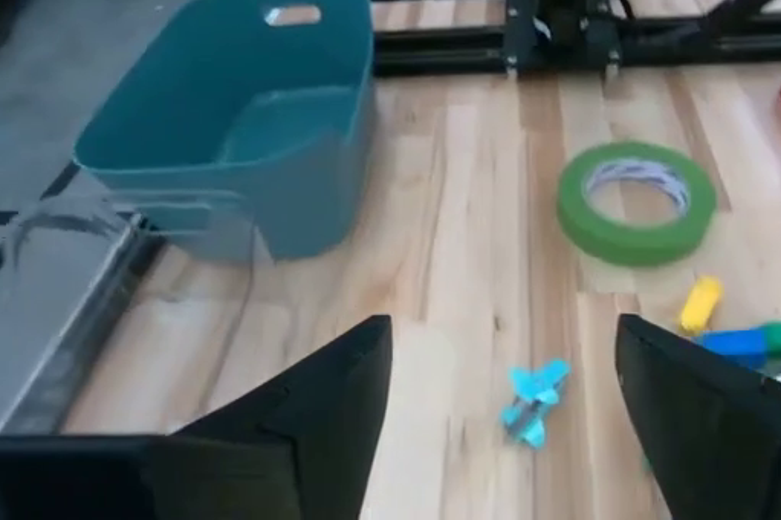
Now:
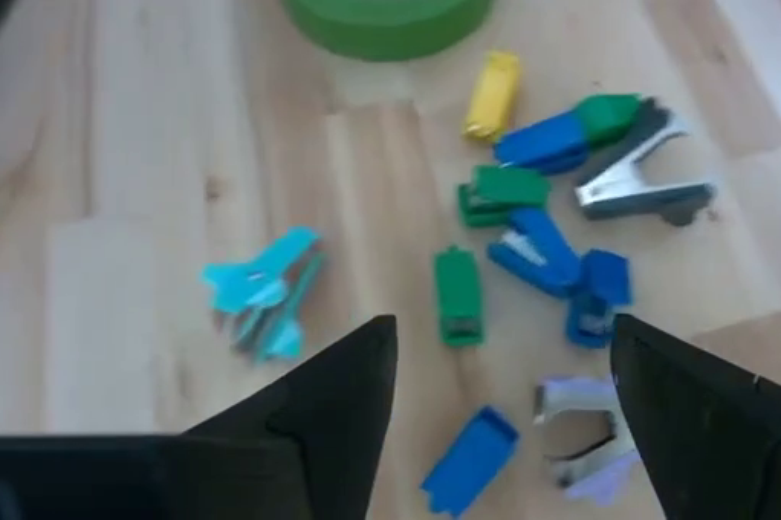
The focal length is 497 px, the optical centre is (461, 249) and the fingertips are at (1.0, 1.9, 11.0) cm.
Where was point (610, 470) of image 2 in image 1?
out of view
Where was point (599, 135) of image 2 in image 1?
[778, 349]
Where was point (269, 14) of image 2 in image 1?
[546, 217]
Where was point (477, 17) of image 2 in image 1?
[688, 250]
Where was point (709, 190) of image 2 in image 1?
out of view
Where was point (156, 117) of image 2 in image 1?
[469, 270]
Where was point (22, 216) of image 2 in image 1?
[385, 310]
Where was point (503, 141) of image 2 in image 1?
[702, 336]
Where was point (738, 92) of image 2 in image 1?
out of view
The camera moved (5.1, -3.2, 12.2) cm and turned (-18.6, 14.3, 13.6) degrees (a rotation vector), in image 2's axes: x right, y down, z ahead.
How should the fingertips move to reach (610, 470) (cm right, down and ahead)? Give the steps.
Same point in image 1: out of view, so can't triangulate
Depth by eye ≈ 18.4 cm
Right of the camera = (x − centre x) × depth / focal length = (610 − 461) × 18.4 / 497 = 5.5 cm
Down from the camera = (y − centre y) × depth / focal length = (470 − 249) × 18.4 / 497 = 8.2 cm
Offset = (right, down, depth) − fingertips = (5.5, 8.2, 18.4) − (1.0, 1.9, 11.0) = (4.5, 6.3, 7.4) cm
Between the fingers? no
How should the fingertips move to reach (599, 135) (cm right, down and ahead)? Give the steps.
Same point in image 1: (778, 349)
Lens distortion: small, but the parallax is too slight for a reliable depth
Depth by eye ≈ 21.8 cm
Right of the camera = (x − centre x) × depth / focal length = (599 − 461) × 21.8 / 497 = 6.1 cm
Down from the camera = (y − centre y) × depth / focal length = (135 − 249) × 21.8 / 497 = -5.0 cm
Offset = (right, down, depth) − fingertips = (6.1, -5.0, 21.8) − (1.0, 1.9, 11.0) = (5.1, -6.9, 10.8) cm
Between the fingers? no
